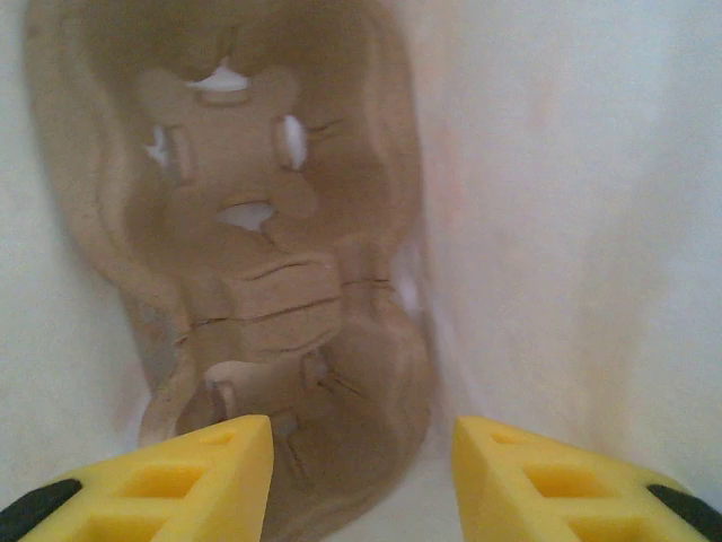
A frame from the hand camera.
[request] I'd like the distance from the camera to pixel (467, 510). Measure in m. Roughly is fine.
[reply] 0.08
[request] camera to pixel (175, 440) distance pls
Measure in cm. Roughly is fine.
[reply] 8
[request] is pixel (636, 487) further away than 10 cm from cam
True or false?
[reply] false
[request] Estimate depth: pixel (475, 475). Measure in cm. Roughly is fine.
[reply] 8
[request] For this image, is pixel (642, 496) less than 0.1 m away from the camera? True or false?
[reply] true
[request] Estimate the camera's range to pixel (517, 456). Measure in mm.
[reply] 72
